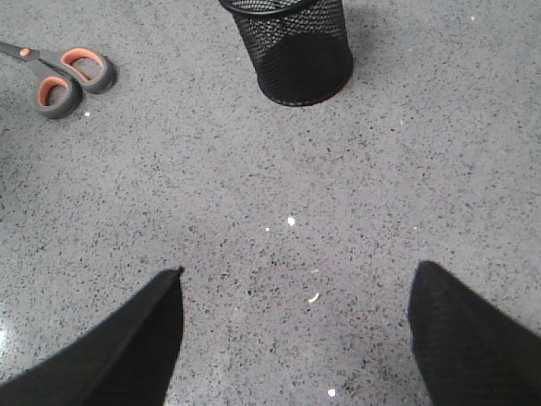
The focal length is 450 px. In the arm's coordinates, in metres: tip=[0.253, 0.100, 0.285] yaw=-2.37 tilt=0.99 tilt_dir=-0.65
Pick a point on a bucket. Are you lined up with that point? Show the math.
Bucket: at (287, 33)
Going straight down, the gripper lands at: (367, 400)
Gap right in the image ≈ -0.020 m
Gap up in the image ≈ 0.208 m
Image right, in the arm's axes = (cos(yaw), sin(yaw)) = (cos(-2.37), sin(-2.37)) = (-0.717, -0.697)
Image up, in the arm's axes = (-sin(yaw), cos(yaw)) = (0.697, -0.717)
Move = gap right * image right + gap up * image up = -0.020 * (-0.717, -0.697) + 0.208 * (0.697, -0.717) = (0.159, -0.135) m
Target = tip + move = (0.253, 0.100) + (0.159, -0.135) = (0.412, -0.035) m
Length of the move = sqrt(0.159^2 + (-0.135)^2) = 0.209 m
Lined up (within 0.02 m)? 0.209 >= 0.02, so no
